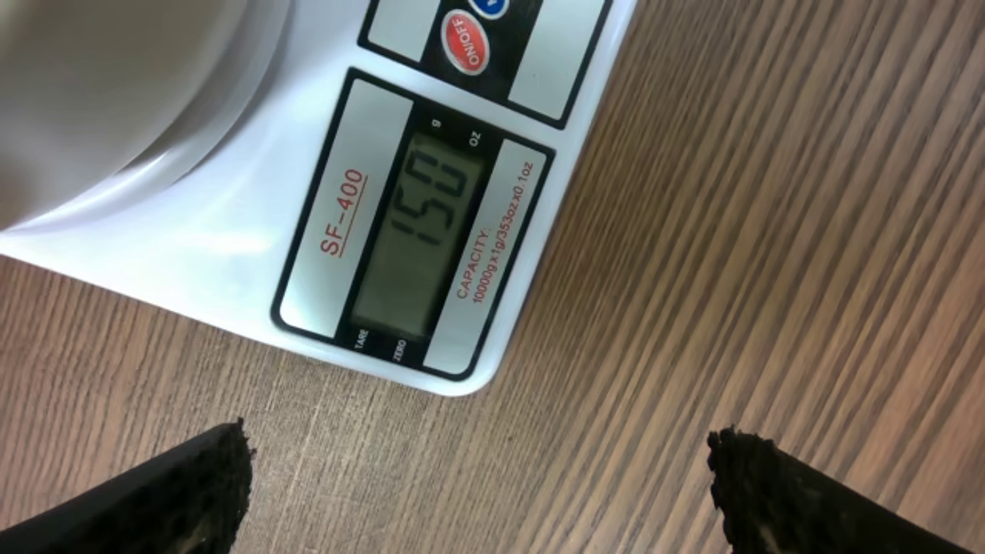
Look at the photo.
the display span across (centimeters): 2.1
real distance the scale @ 343,239 to the display @ 416,251 (centimeters): 1.8
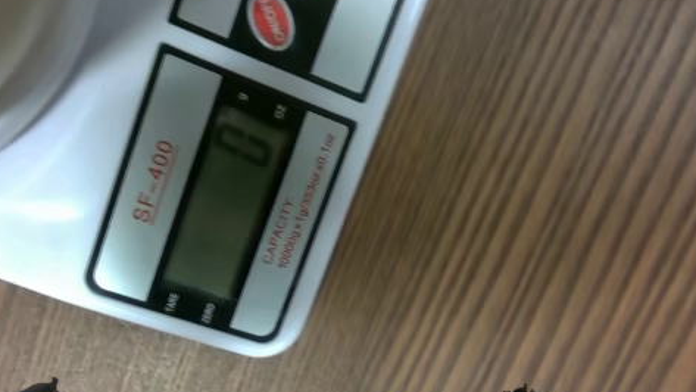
real distance the display @ 222,221 to the scale @ 156,208 (centimeters): 1.8
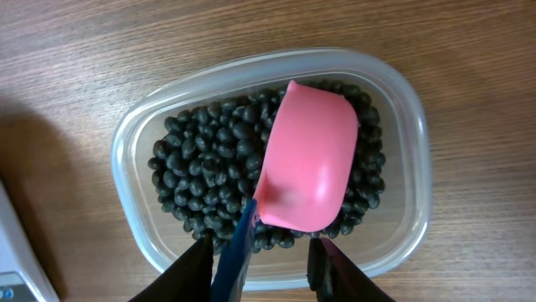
real distance the bowl @ 388,89 to the scale @ 25,284 (centimeters): 34.8
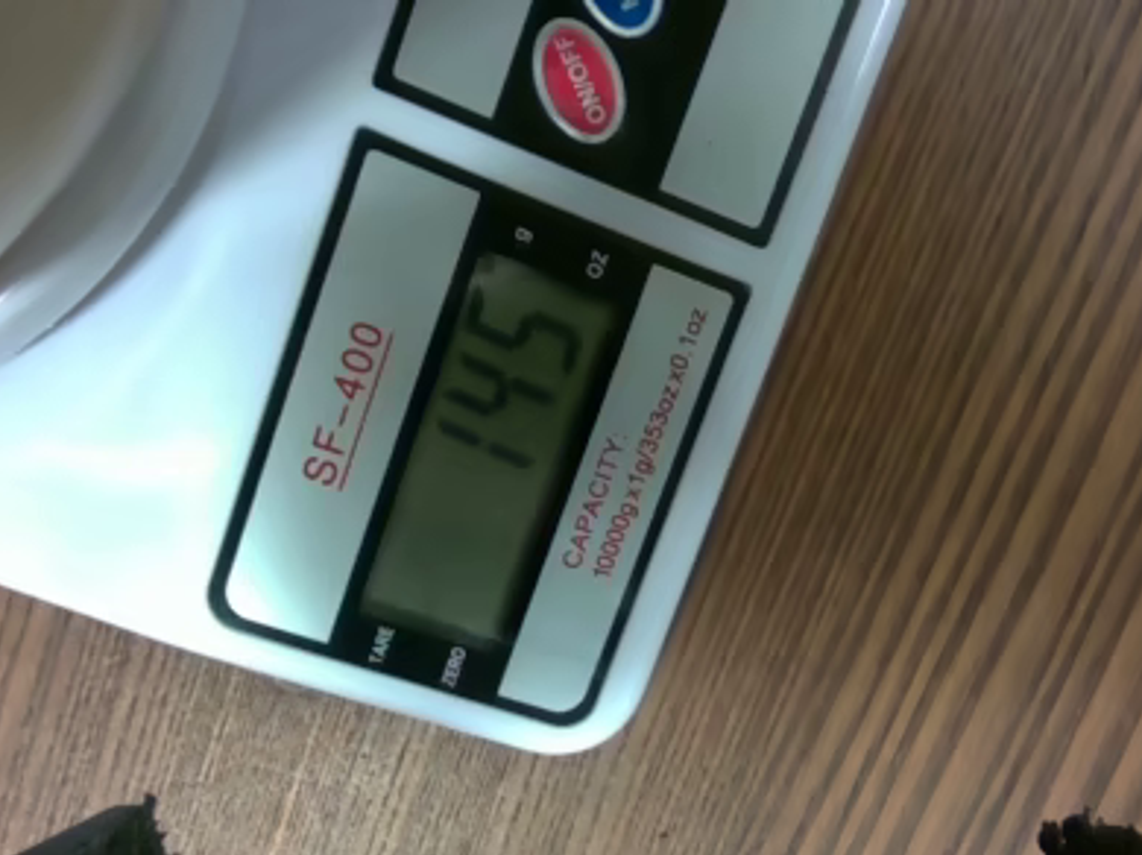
real distance the scale @ 346,458 to the display @ 484,484 (centimeters): 1.9
